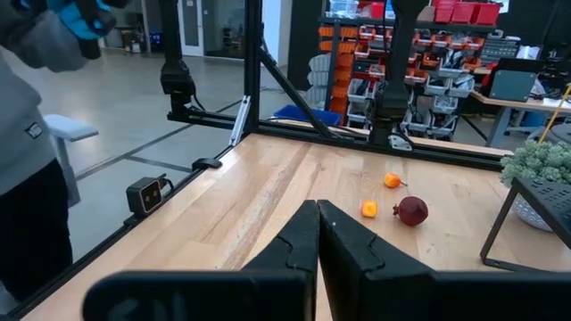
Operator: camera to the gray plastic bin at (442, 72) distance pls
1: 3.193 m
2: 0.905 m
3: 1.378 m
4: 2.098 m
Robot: 4: 2.098 m
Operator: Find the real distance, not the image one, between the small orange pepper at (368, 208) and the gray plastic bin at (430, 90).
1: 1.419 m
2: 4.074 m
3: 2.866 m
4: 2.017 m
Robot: 4: 2.017 m
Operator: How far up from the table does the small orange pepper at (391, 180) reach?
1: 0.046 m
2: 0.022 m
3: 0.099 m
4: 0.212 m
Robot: 2: 0.022 m
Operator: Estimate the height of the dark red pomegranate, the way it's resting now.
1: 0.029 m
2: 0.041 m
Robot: 2: 0.041 m
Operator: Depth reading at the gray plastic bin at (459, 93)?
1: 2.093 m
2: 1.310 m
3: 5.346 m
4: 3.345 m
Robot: 1: 2.093 m
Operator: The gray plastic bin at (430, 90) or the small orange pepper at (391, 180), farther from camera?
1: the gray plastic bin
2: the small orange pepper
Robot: 1: the gray plastic bin
